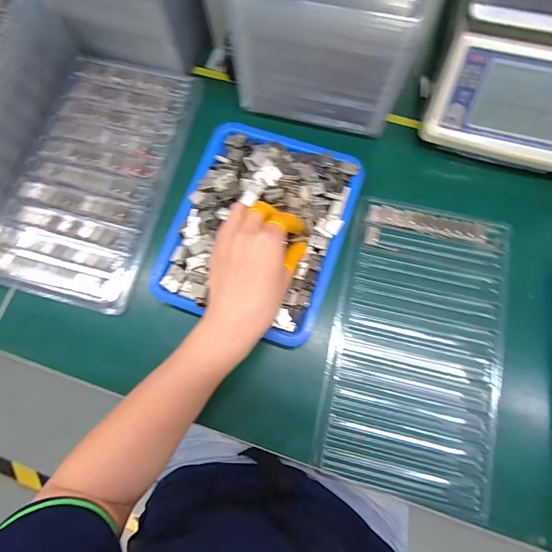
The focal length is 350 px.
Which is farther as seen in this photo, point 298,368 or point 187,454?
point 187,454

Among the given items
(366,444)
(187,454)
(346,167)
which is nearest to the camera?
(366,444)

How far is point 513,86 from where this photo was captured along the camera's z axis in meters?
0.351

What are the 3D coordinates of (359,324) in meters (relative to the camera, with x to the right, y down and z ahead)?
(0.088, 0.051, 0.369)

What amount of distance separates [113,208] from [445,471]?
16.96 inches

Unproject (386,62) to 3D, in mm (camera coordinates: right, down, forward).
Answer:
(102, -197, 323)

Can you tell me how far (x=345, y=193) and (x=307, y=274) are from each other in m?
0.095

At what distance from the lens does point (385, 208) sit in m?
0.390

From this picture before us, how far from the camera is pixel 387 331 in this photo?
371 millimetres

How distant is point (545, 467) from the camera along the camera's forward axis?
34.3 centimetres

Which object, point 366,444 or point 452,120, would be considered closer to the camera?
point 366,444

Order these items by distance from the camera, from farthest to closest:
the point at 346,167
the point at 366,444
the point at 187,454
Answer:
the point at 187,454, the point at 346,167, the point at 366,444

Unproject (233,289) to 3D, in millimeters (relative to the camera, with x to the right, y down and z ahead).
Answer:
(-35, 11, 284)

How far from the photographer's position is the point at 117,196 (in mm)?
392

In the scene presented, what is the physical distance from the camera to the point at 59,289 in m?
0.366

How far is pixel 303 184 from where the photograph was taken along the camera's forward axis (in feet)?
1.183

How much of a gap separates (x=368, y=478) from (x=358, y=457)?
2.1 cm

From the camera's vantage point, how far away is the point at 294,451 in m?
0.343

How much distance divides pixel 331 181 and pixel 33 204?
331 mm

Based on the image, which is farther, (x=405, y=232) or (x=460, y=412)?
(x=405, y=232)

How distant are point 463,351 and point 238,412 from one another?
0.238 meters

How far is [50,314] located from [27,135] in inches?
8.78

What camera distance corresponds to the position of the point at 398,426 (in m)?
0.345
